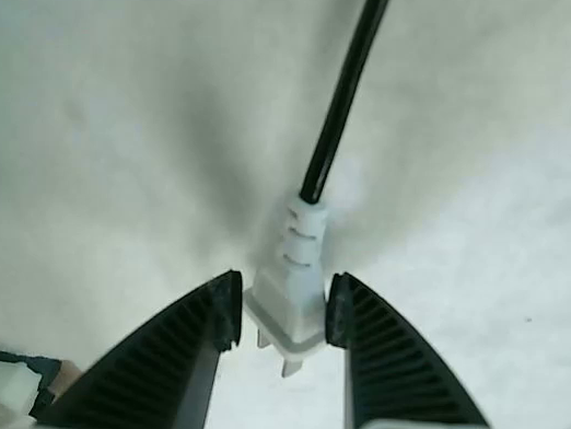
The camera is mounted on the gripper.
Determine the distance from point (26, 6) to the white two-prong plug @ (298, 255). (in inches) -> Around 3.1 in.
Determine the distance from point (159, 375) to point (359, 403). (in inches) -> It comes to 1.5 in.
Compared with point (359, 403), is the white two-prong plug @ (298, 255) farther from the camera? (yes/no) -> Yes.
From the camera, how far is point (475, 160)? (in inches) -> I'd say 4.1 in.
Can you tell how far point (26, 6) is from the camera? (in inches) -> I'd estimate 4.0 in.
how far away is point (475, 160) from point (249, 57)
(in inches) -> Roughly 2.0 in in a straight line.
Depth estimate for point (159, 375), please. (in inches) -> Point (159, 375) sits about 3.6 in away.
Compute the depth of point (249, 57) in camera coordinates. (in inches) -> It's 3.9 in away.
